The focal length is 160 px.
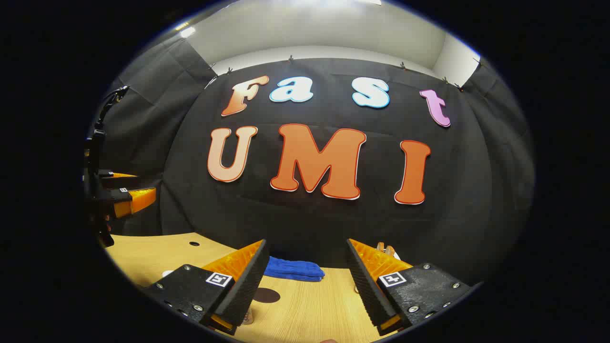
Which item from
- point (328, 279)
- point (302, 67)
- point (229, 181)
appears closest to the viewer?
point (328, 279)

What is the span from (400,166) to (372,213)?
22.3cm

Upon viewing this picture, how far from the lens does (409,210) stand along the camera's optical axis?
0.462 m

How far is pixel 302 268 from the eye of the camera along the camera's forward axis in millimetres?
456

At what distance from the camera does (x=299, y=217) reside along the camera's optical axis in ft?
1.735

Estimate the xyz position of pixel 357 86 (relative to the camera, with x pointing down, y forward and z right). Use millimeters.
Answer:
(-530, 641, 267)

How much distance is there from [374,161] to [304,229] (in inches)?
14.94

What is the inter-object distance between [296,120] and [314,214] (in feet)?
1.406

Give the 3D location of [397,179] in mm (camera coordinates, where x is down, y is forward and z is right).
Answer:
(18, 489, 333)

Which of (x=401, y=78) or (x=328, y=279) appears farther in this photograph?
(x=401, y=78)

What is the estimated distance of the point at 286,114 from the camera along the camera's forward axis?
24.05 inches

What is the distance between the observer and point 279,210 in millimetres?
540

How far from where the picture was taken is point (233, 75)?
2.540ft

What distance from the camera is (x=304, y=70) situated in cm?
72.4

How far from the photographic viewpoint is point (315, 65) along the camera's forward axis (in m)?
0.739

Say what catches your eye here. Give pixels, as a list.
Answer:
- dark round coaster (266, 295)

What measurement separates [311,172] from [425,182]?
0.458m

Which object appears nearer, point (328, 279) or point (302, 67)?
point (328, 279)
